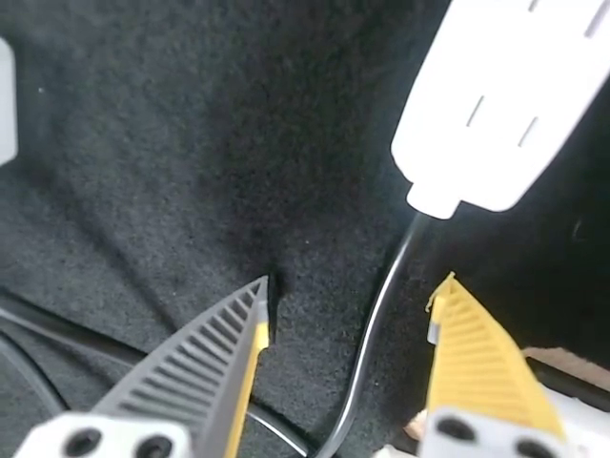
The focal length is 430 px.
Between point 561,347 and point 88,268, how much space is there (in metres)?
0.146

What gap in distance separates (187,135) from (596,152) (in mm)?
104

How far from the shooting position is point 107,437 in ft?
0.220

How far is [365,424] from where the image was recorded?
151 millimetres

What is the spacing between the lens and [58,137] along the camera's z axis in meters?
0.111

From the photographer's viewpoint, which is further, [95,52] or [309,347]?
[309,347]

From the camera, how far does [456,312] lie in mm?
113

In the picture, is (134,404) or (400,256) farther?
(400,256)

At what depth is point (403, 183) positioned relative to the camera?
0.370 feet

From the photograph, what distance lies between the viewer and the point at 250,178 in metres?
0.114

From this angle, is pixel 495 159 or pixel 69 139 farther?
pixel 69 139

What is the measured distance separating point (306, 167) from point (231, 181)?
0.067 feet

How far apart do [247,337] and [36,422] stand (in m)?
0.106

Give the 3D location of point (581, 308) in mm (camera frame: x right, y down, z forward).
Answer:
(85, 25, 129)

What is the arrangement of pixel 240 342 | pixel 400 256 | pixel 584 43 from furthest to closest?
pixel 400 256
pixel 240 342
pixel 584 43

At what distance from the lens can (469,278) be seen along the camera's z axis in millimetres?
126

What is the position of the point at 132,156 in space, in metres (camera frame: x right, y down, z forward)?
(-0.042, -0.017, 0.113)

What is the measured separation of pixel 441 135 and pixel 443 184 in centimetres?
1.1

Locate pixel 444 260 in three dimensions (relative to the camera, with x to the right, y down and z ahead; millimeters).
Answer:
(43, 11, 123)

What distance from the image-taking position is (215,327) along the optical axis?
0.101 m

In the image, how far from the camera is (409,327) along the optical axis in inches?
5.24

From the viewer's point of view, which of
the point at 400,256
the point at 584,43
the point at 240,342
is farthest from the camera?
the point at 400,256

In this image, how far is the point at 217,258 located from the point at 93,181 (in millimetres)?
39
